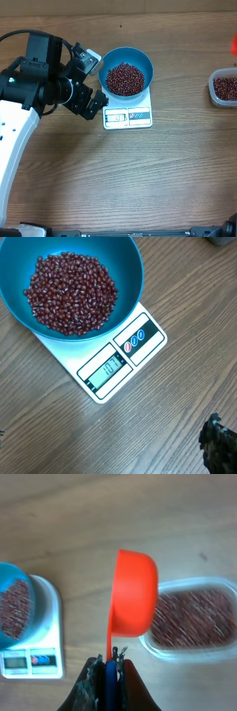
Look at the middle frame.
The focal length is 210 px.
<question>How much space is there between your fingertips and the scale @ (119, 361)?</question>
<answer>The gap is 22.6 cm.</answer>
